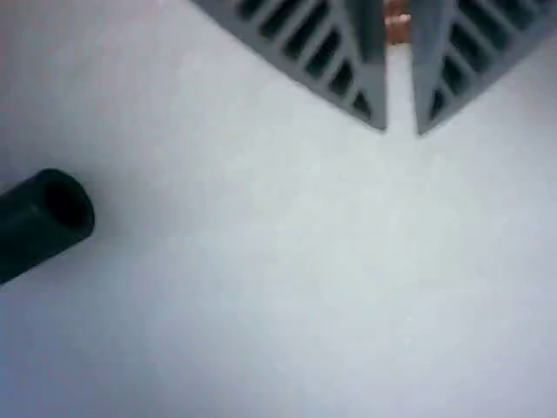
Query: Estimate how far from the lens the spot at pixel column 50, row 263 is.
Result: 19.3 cm
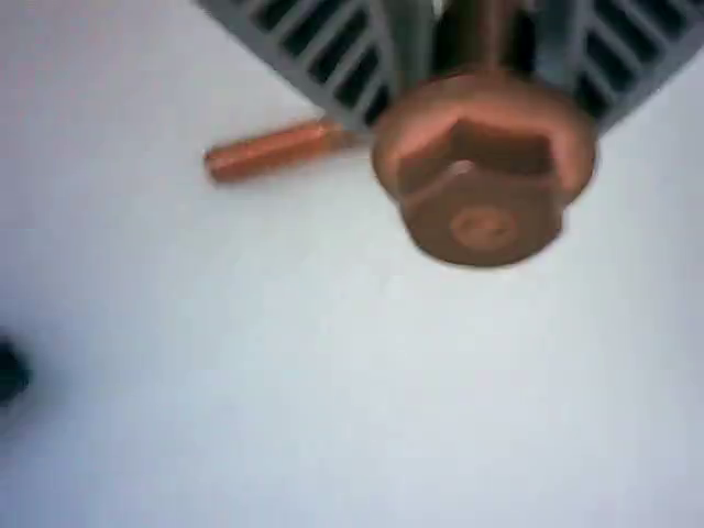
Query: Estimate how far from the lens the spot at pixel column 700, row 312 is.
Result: 22.9 cm
